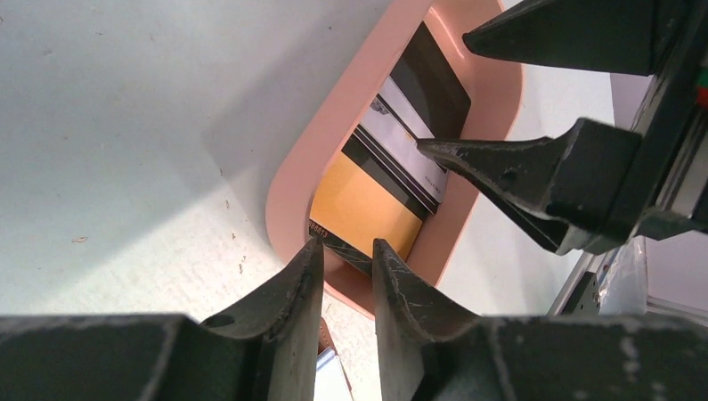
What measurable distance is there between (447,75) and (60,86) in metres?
0.202

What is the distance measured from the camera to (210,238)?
0.557 feet

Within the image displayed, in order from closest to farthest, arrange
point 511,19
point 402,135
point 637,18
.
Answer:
point 637,18
point 511,19
point 402,135

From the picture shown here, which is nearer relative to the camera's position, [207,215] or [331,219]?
[207,215]

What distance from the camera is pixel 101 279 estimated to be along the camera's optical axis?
14.4 centimetres

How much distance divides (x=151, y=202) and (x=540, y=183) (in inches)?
5.55

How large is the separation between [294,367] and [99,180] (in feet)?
0.374

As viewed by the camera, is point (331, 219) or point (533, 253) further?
point (533, 253)

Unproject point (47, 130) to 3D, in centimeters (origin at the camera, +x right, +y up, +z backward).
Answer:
(-10.5, 2.4, -12.9)

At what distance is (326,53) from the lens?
19.7 cm

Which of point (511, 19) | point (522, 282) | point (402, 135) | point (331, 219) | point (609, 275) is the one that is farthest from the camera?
point (609, 275)

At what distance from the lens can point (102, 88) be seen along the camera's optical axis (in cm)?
13.8

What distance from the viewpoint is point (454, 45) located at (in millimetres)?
247

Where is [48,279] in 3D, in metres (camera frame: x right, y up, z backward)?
(-0.109, -0.028, -0.134)

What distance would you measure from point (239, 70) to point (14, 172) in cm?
9.0

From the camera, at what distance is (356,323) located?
0.234 m

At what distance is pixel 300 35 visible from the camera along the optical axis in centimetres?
18.6

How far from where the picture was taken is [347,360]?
0.232m

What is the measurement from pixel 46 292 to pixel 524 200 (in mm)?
164

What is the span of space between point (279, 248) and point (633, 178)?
139 millimetres

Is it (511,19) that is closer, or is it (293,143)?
(511,19)

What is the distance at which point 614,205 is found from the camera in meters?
0.074

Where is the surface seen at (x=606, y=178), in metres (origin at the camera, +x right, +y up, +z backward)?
(0.050, 0.004, -0.076)
